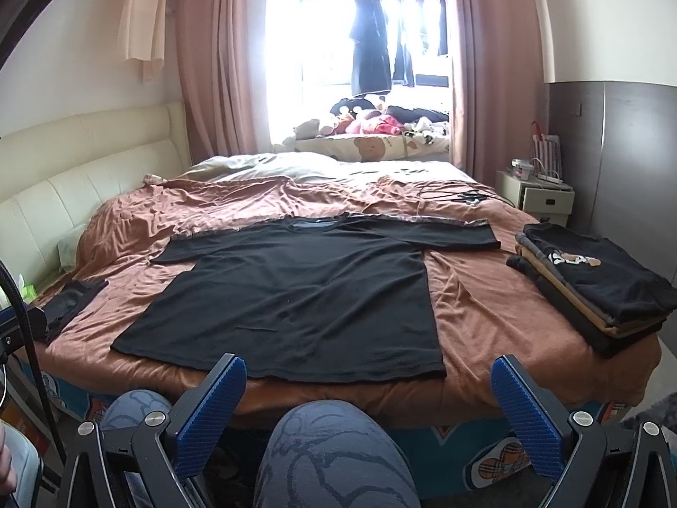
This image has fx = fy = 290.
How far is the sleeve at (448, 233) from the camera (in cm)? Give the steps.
Actual span ≈ 35.2 cm
Edges: (372, 231), (494, 235)
Span in pixels = √((494 − 372)² + (235 − 231)²) = 122 px
Distance = focal length × actual span / span in pixels = 290 × 35.2 / 122 = 83.7 cm
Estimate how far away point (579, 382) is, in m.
0.354
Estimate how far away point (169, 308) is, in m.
0.503
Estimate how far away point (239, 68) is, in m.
1.488
